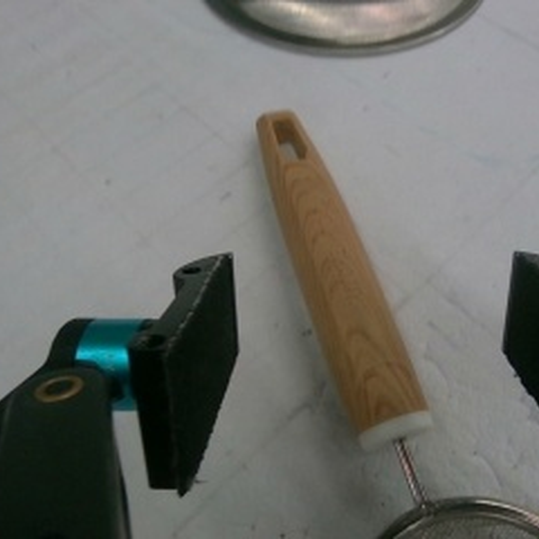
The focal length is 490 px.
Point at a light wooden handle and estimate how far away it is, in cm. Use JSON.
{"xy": [340, 293], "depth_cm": 13.3}
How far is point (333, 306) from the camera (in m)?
0.132
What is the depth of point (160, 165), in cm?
18.2
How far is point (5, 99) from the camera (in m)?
0.199
